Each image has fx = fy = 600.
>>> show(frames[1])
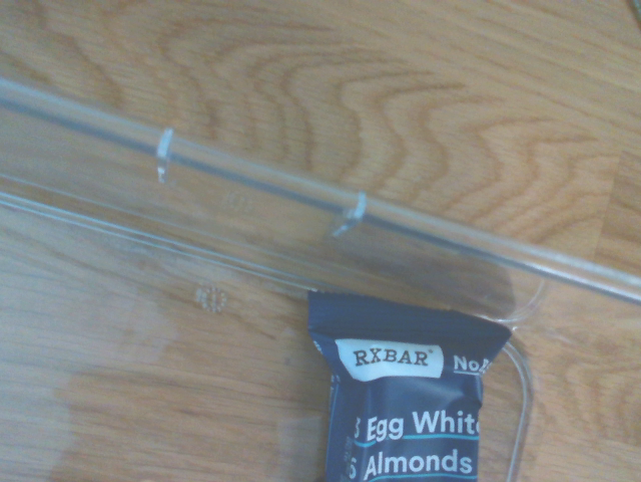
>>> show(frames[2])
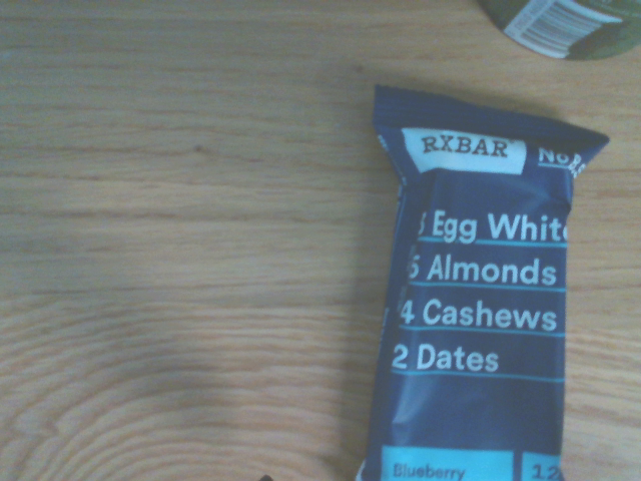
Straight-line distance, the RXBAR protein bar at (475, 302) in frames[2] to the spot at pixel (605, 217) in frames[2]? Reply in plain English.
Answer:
Roughly 5.5 centimetres.
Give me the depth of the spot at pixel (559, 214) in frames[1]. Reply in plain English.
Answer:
21.0 centimetres.
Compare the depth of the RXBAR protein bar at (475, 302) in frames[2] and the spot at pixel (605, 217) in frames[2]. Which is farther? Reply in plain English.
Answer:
The spot at pixel (605, 217) in frames[2], by depth.
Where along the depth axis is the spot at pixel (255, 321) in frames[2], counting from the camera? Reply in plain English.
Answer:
The camera is 16.8 centimetres from the spot at pixel (255, 321) in frames[2].
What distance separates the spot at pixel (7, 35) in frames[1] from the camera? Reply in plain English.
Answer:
Maybe 17.4 centimetres.
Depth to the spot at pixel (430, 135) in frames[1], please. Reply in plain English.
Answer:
The spot at pixel (430, 135) in frames[1] sits about 19.9 centimetres away.
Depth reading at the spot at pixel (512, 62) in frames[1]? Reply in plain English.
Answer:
20.6 centimetres or so.
